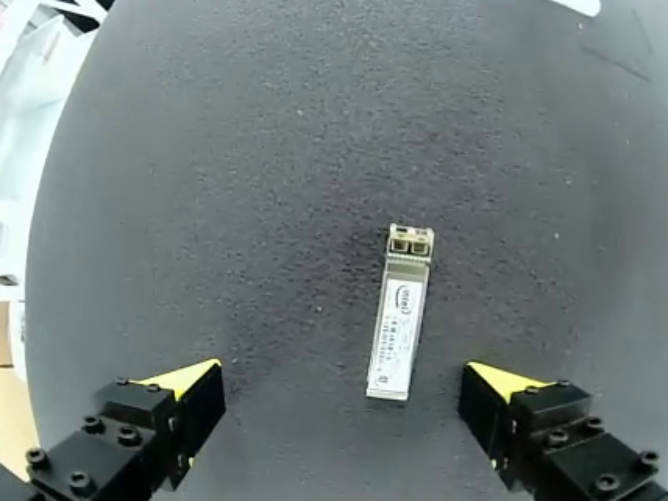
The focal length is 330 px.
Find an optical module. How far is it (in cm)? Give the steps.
Location: (398, 311)
Opposite edges: (377, 310), (422, 316)
Size in pixels = sqrt((422 - 377)^2 + (316 - 310)^2) = 45 px
Real size: about 1.4 cm
Distance from the camera = focal length * real size / size in pixels = 330 * 1.4 / 45 = 10.3 cm
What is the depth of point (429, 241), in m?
0.099
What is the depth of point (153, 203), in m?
0.121
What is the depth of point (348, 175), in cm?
11.3
